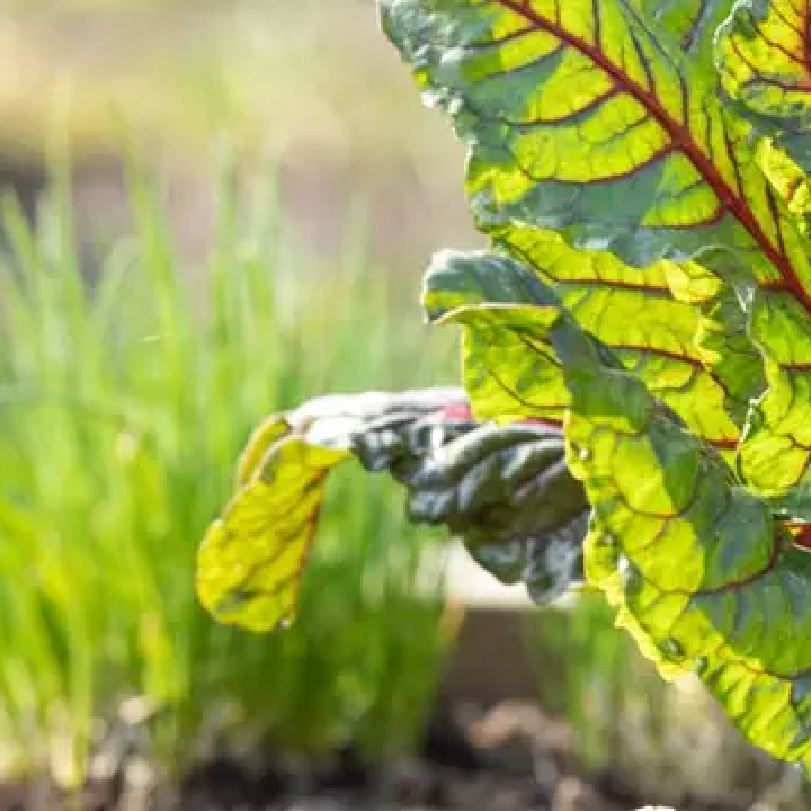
Operator: Of the dark green leaf located at (435, 480) and the chard leaf located at (640, 172), which one is farther from the camera? Answer in a sentence.
Robot: For the chard leaf located at (640, 172) versus the dark green leaf located at (435, 480), the deeper object is the dark green leaf.
Operator: What's the z-distance of the grass clump from the camera? Answer in a sentence.
Robot: Relative to the camera, the grass clump sits at a depth of 1226 millimeters.
